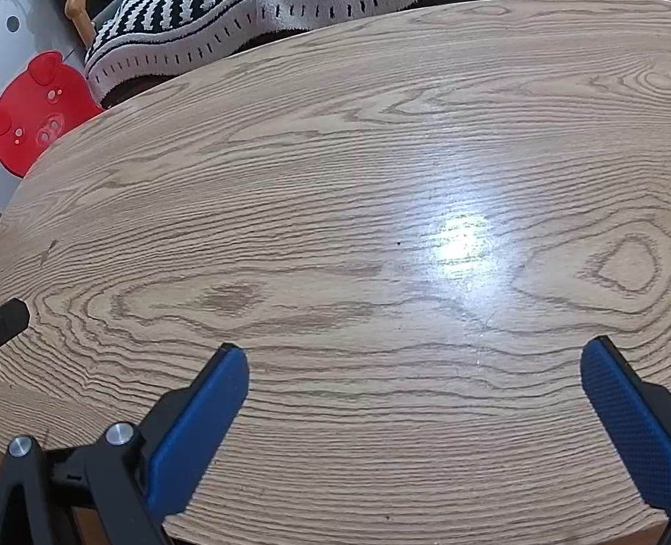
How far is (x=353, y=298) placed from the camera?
250 mm

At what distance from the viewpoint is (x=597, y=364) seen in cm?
9.3

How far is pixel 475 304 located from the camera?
0.221m

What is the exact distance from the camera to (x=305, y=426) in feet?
0.721

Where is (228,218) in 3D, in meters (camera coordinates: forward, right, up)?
(0.325, -0.088, 0.042)

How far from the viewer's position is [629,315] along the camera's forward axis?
7.20 inches

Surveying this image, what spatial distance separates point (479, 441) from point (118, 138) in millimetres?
552

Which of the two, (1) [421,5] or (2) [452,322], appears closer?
(2) [452,322]

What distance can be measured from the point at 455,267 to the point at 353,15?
2.454 ft

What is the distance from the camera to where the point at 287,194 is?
0.316 m

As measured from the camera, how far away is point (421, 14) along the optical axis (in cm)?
41.1

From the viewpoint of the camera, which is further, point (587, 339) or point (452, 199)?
point (452, 199)

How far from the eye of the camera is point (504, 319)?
0.690 feet

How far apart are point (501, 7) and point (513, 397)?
42.9 centimetres

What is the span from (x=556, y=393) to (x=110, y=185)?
1.587 ft

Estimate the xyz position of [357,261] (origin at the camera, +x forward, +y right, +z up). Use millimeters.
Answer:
(262, 14, 7)

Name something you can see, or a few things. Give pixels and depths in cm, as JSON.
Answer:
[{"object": "table", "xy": [449, 141], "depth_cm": 29.0}]
